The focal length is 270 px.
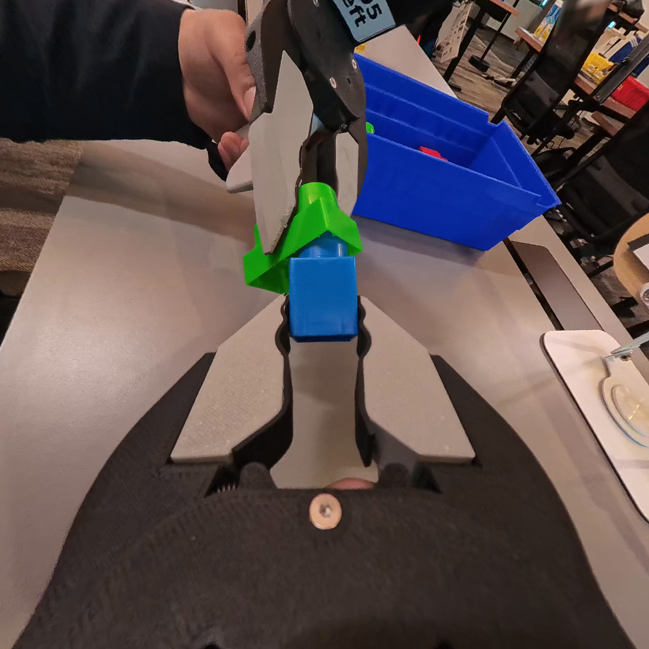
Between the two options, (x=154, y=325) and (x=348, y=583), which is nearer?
(x=348, y=583)

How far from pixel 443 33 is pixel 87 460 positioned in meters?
5.263

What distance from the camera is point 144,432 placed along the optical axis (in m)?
0.068

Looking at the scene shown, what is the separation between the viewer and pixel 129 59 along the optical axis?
0.606 ft

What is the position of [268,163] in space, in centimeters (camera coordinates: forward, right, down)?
(13.2, -2.7, -7.8)

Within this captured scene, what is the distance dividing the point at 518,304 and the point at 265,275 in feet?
1.273

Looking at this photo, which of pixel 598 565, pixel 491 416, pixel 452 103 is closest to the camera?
pixel 491 416

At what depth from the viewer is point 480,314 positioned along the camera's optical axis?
350 millimetres

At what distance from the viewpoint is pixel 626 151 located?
144.0 cm

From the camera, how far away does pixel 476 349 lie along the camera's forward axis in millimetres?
318

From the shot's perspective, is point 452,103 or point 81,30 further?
point 452,103

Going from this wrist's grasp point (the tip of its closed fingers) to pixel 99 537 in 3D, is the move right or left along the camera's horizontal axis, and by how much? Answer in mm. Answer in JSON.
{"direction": "left", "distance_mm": 40}

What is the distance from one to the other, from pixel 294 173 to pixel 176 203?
0.208 m

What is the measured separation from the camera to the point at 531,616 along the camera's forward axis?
0.039 metres

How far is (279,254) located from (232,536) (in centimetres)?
11.9

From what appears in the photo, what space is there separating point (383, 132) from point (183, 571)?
554 mm

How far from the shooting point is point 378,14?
0.161 meters

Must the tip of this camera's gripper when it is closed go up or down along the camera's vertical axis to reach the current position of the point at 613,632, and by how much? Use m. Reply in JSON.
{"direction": "down", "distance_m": 0.060}

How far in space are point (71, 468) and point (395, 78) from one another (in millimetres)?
560

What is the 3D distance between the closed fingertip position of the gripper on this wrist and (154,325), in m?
0.151

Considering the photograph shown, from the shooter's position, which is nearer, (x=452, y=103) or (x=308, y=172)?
(x=308, y=172)

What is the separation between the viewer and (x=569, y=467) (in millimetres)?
277

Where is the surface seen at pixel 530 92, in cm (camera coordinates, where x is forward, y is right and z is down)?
(217.8, 165.1, -185.6)

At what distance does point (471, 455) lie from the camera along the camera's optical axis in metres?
0.063

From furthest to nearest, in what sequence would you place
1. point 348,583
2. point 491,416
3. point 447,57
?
1. point 447,57
2. point 491,416
3. point 348,583

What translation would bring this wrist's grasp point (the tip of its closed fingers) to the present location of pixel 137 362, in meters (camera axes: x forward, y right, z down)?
(0.049, -0.138, 0.043)

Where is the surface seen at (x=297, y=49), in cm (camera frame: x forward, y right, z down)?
(14.6, -1.4, -14.7)
